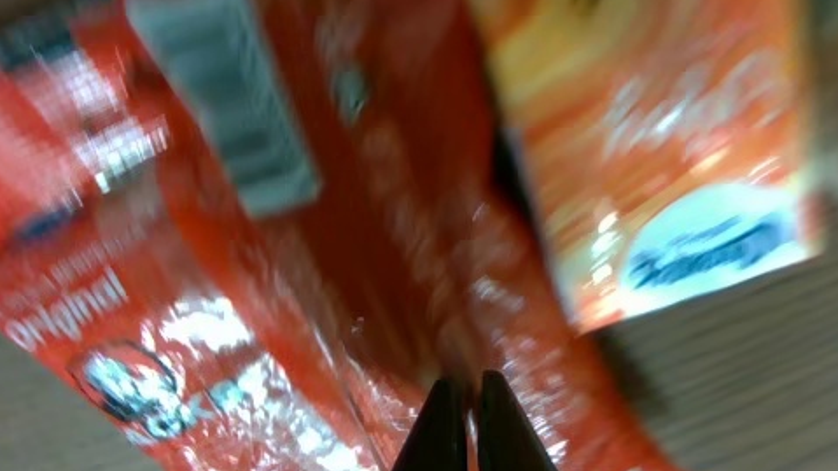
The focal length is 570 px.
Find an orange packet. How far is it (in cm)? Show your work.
Pixel: (639, 11)
Edges: (512, 145), (800, 62)
Apparent span = sqrt((800 - 512)^2 + (145 - 62)^2) = 300 px
True span ≈ 5.0 cm
Depth = focal length * true span / apparent span = 570 * 5.0 / 300 = 9.5 cm
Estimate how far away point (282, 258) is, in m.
0.101
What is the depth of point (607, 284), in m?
0.110
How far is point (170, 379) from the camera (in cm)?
10.5
